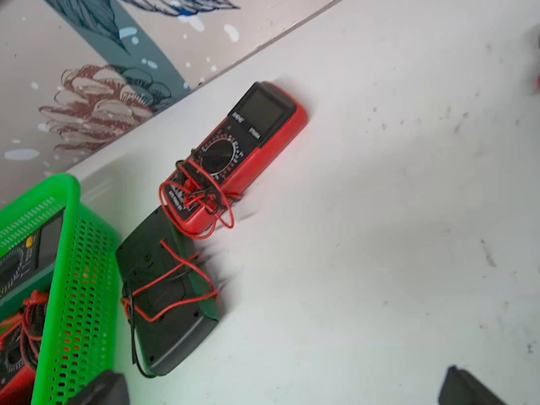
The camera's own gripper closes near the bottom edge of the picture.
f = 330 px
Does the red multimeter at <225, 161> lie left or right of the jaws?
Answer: Left.
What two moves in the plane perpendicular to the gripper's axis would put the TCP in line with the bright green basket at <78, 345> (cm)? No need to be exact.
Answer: 20 cm left, then 17 cm down.
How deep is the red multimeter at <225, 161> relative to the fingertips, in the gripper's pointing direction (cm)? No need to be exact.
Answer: 29 cm.
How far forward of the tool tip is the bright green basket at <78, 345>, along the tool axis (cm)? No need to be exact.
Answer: 16 cm.
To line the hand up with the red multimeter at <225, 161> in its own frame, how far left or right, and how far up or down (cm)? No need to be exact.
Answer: 7 cm left, then 4 cm down.
